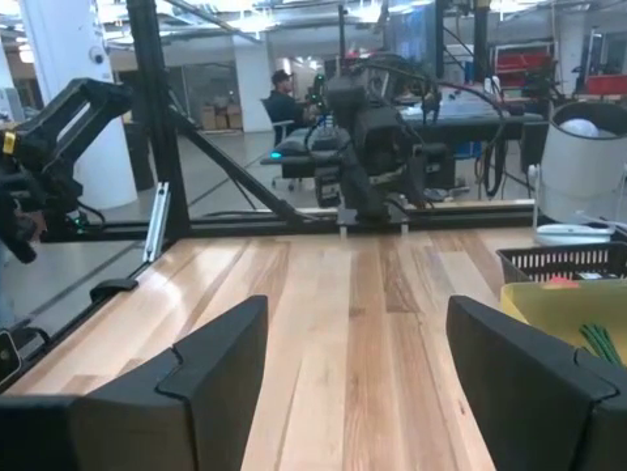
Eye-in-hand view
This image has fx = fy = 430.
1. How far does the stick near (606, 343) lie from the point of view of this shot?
I'd estimate 14.6 inches.
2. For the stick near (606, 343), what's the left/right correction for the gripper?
It's 9.5 inches to the right.
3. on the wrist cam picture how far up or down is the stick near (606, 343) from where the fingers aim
Jog 6.4 inches down.
